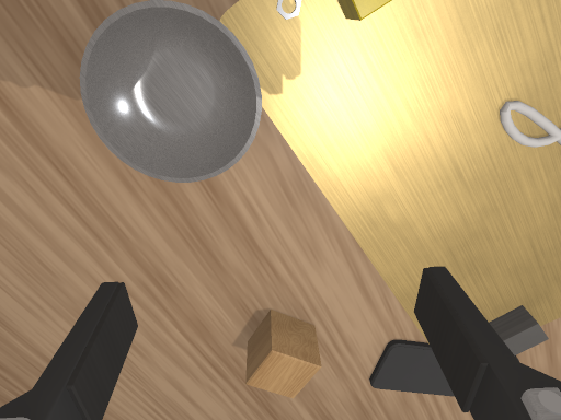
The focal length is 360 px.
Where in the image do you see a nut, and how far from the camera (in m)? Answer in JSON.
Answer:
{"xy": [288, 14], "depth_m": 0.205}

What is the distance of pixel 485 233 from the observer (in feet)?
0.962

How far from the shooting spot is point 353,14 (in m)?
0.189

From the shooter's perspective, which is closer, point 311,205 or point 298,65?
point 298,65

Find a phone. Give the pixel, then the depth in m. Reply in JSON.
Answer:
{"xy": [410, 370], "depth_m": 0.366}

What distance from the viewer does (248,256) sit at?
0.977ft

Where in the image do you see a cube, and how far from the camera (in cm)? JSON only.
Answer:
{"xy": [282, 354], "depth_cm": 28.9}

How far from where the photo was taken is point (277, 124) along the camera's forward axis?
0.242 meters

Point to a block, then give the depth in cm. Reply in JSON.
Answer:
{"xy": [518, 330], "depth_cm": 32.1}

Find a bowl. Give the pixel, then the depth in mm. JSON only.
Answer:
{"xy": [170, 91], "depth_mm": 225}

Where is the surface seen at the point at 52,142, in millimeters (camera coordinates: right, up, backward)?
(-155, 46, -244)

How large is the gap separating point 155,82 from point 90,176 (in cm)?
8.8

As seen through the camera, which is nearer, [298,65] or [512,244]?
[298,65]

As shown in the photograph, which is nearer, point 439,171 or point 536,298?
point 439,171

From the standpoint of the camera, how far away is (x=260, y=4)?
20.8cm

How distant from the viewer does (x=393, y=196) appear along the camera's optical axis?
10.74 inches

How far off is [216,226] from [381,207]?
129 mm

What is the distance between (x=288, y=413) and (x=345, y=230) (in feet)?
0.814

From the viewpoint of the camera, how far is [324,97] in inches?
9.24

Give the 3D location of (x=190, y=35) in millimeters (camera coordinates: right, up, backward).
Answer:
(-51, 99, -205)

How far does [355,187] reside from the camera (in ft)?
0.878

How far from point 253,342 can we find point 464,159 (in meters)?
0.233
